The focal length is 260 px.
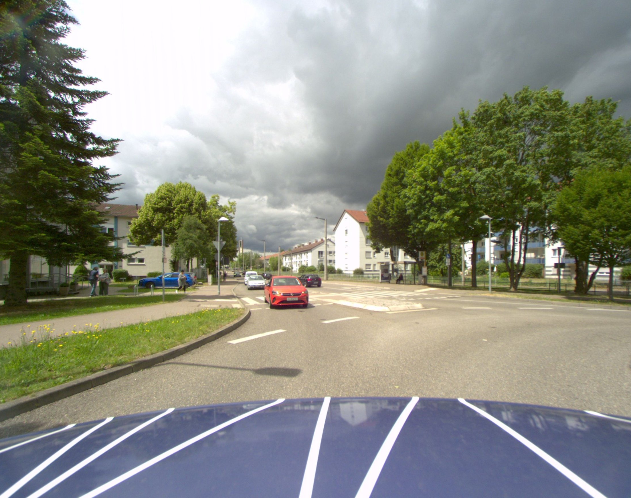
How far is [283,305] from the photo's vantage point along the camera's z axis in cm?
1091

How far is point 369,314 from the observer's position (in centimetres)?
959

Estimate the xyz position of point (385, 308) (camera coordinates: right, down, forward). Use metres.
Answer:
(2.82, 2.39, 10.09)

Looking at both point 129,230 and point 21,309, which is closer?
point 21,309

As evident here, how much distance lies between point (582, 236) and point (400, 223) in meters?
13.5

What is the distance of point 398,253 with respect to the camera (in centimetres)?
5915

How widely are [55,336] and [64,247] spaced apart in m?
5.83

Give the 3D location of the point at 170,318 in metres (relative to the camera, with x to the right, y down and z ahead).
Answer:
(-4.81, 2.33, 8.81)

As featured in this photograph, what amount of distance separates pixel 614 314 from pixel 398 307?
30.0 ft

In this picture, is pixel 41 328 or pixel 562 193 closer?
pixel 41 328

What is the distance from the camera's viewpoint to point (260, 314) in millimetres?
10386

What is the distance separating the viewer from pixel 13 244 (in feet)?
32.5

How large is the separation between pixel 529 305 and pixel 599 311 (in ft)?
8.28

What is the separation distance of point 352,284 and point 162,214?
25.4 m

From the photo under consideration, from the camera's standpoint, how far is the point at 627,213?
1107cm

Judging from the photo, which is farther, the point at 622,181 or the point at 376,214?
the point at 376,214

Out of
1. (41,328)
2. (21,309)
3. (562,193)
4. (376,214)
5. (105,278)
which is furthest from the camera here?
(376,214)

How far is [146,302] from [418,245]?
23.3 metres

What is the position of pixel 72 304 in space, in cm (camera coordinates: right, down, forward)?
(-1174, 275, 1309)

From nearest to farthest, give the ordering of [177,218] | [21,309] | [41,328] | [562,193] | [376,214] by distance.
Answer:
[41,328] → [21,309] → [562,193] → [376,214] → [177,218]

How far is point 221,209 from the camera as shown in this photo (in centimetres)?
5456

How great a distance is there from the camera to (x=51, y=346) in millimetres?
5108

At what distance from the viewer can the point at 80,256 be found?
11198 mm
